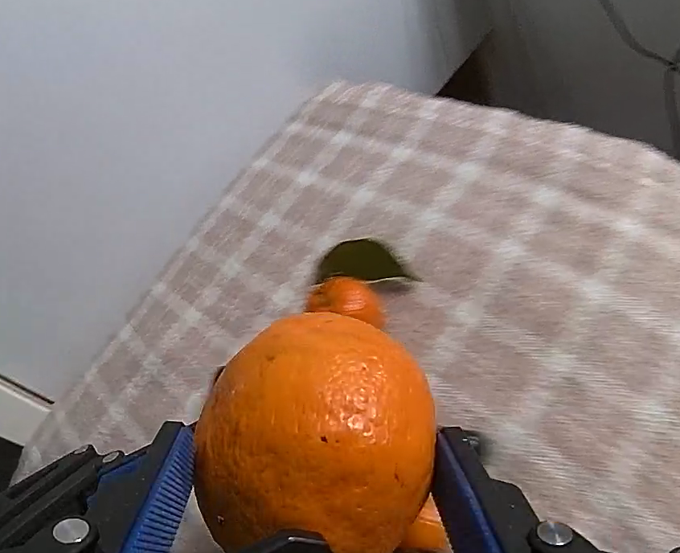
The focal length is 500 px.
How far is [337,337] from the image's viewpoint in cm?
11.0

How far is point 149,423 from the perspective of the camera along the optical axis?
10.34 inches

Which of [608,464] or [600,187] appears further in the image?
[600,187]

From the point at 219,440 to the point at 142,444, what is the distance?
189 millimetres

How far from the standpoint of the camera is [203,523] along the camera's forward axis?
0.213m

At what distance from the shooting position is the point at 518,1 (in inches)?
18.90

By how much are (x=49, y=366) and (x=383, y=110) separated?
30.3 centimetres

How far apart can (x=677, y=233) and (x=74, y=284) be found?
368mm

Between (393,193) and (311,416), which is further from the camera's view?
(393,193)

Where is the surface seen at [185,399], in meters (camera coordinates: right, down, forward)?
(-0.086, 0.068, 0.262)

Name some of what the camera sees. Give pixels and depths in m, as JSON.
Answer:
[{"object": "checked cloth", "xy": [585, 301], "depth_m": 0.202}, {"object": "large orange", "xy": [316, 445], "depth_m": 0.090}]

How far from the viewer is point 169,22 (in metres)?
0.295

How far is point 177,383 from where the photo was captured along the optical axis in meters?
0.271

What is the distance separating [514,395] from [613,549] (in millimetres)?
77

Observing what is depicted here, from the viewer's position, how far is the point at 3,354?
11.36 inches

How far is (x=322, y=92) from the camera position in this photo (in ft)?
1.229

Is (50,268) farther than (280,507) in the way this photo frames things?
Yes

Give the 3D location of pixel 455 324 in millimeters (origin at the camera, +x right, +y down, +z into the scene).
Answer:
(53, 21, 224)
